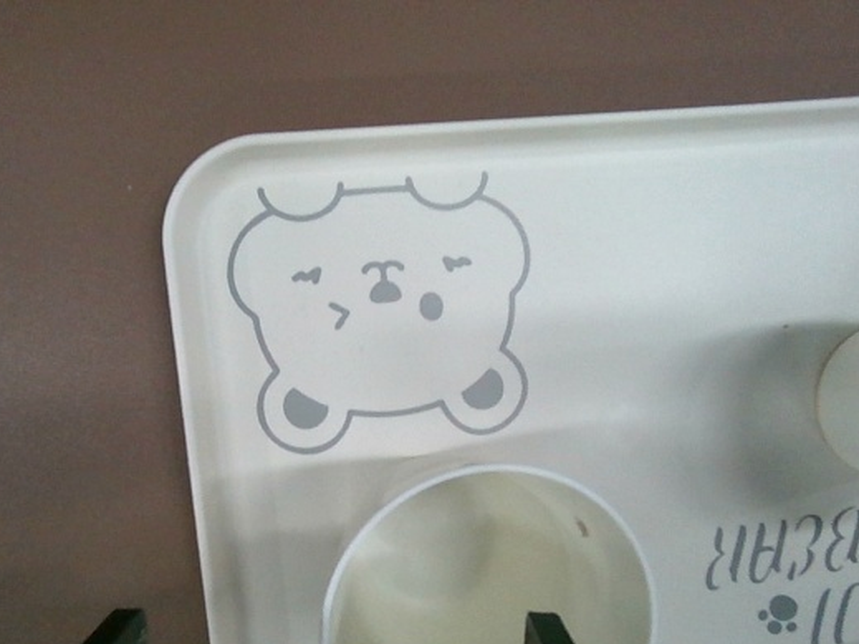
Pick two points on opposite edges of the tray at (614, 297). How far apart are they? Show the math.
True span ≈ 22.6 cm
Edges: (191, 470), (817, 432)
Span in pixels = sqrt((817 - 191)^2 + (470 - 432)^2) = 627 px
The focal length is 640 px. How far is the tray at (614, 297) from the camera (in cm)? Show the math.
Distance from the camera = focal length * true span / span in pixels = 640 * 22.6 / 627 = 23.1 cm
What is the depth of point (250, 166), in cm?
20.9
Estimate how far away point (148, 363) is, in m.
0.215
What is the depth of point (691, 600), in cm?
23.6
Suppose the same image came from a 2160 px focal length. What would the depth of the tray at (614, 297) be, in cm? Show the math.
Distance from the camera = focal length * true span / span in pixels = 2160 * 22.6 / 627 = 77.9 cm
